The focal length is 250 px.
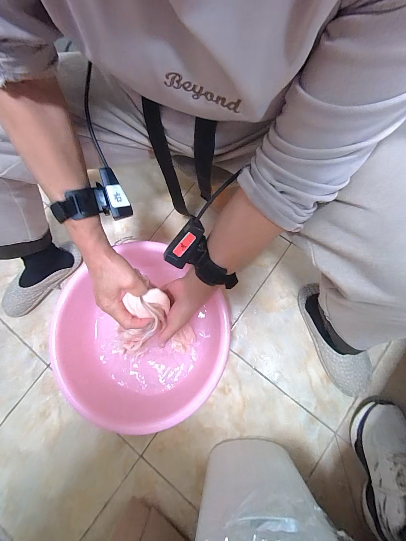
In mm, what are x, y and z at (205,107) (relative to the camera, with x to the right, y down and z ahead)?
(2, -151, 219)

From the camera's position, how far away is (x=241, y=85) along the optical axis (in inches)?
6.70

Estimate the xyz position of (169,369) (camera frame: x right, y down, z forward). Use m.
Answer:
(-0.074, 0.215, 0.564)

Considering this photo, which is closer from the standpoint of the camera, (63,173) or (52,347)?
(63,173)

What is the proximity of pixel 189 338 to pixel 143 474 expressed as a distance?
0.972 ft

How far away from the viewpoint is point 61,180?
28.3 cm

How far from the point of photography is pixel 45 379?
60.4 cm

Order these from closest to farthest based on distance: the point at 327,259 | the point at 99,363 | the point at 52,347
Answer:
the point at 327,259 → the point at 52,347 → the point at 99,363

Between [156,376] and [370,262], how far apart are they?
489 millimetres

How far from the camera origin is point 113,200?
331mm

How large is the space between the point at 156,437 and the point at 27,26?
0.68 metres

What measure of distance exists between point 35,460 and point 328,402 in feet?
2.14

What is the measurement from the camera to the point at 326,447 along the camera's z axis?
0.54 metres

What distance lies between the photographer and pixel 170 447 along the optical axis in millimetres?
561

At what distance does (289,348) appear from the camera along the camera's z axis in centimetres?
58.2

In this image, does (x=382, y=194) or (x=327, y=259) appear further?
(x=327, y=259)

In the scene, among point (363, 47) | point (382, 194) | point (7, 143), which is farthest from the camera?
point (7, 143)

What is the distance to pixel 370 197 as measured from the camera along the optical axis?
0.722 ft

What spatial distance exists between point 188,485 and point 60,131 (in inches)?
26.37

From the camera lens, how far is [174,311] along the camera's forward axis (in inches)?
15.38

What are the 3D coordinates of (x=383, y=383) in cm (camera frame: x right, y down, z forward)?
(37.8, 23.4, 54.7)

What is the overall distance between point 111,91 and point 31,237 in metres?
0.32

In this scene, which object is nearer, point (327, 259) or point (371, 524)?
point (327, 259)
